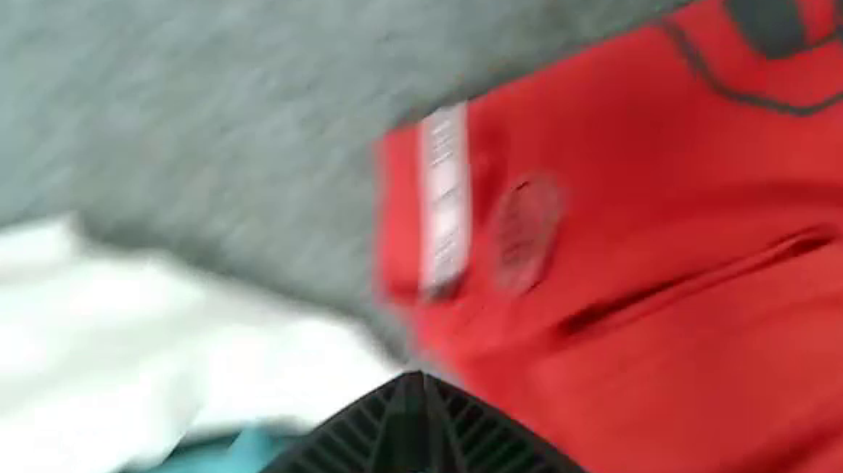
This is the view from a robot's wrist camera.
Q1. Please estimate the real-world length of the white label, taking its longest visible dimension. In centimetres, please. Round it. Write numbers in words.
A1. six centimetres

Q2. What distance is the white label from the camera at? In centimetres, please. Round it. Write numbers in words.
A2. nineteen centimetres

